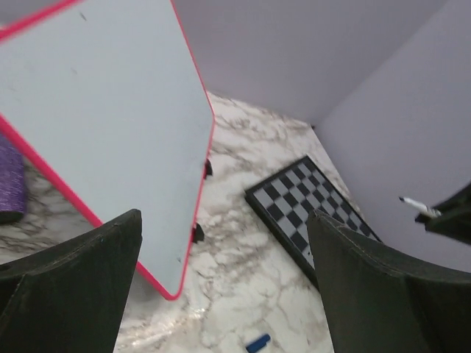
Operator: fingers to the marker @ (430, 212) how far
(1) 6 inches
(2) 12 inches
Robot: 2
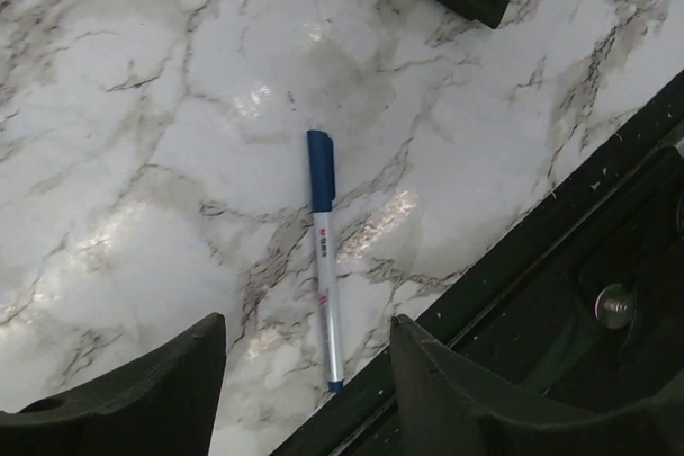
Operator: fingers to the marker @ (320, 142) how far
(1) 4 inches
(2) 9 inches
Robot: 1
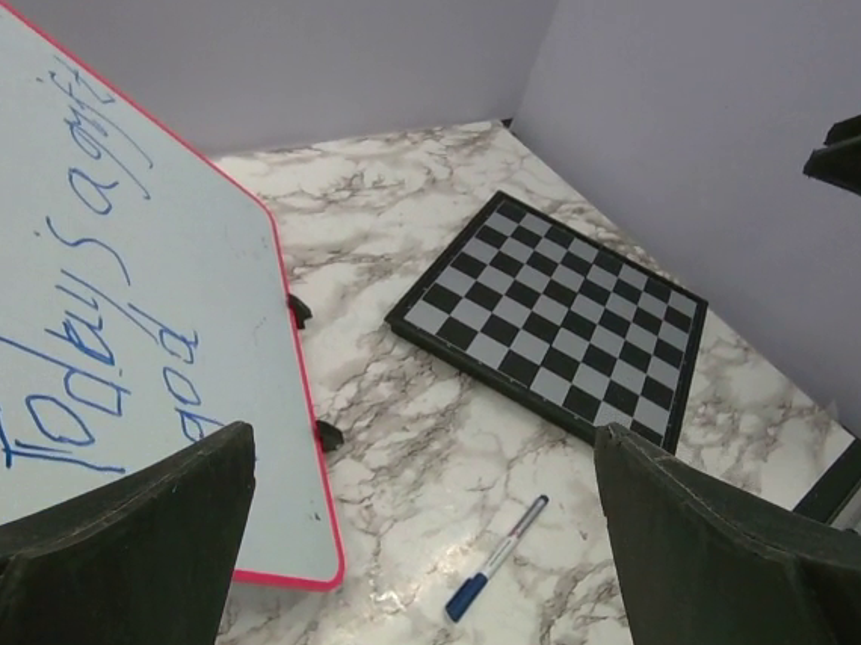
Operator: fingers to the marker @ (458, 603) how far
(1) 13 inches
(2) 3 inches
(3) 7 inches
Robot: 1
